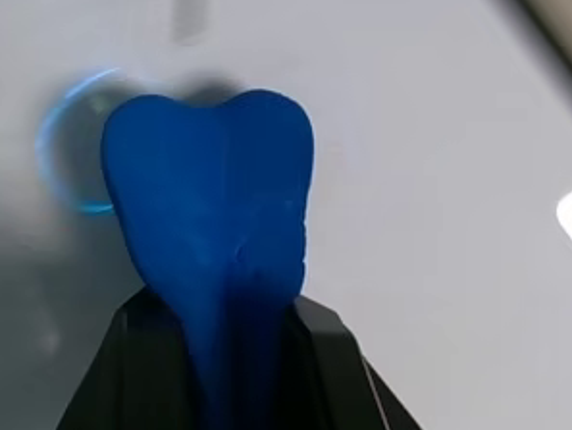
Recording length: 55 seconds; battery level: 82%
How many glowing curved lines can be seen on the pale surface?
Just one
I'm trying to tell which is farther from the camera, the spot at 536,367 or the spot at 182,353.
the spot at 536,367
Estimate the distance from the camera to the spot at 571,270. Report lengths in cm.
16.9 centimetres
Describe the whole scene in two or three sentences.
A smooth blue object with two rounded lobes at its top is held between the dark jaws of a gripper. Behind it is a pale grey-white surface with a curved, glowing light blue line on the left. A dark edge crosses the upper right corner, and there is a bright white spot at the right edge.
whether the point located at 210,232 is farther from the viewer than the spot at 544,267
no
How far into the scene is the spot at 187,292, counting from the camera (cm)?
11.4 centimetres
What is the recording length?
55 seconds
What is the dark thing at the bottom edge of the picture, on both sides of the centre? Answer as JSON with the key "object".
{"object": "gripper jaws"}
